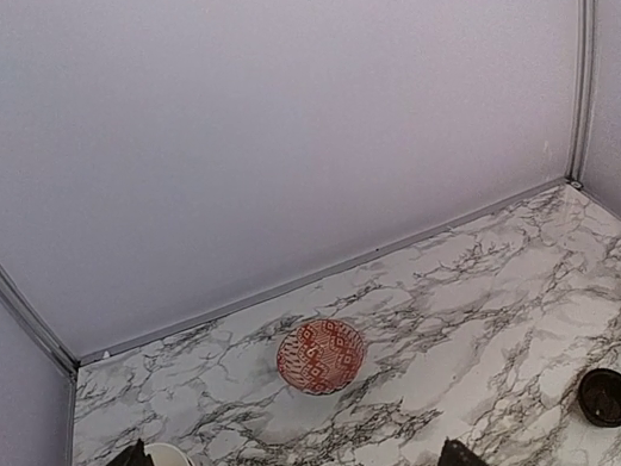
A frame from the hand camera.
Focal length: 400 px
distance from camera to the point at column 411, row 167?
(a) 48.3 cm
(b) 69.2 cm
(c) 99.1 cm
(b)
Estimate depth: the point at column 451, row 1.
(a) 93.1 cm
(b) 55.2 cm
(b)
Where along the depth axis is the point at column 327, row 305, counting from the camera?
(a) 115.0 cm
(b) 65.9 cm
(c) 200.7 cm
(b)
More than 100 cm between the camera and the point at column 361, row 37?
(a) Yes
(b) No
(b)
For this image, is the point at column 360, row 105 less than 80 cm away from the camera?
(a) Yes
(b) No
(a)
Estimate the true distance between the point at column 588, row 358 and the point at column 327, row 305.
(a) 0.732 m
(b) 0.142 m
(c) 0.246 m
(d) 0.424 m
(d)
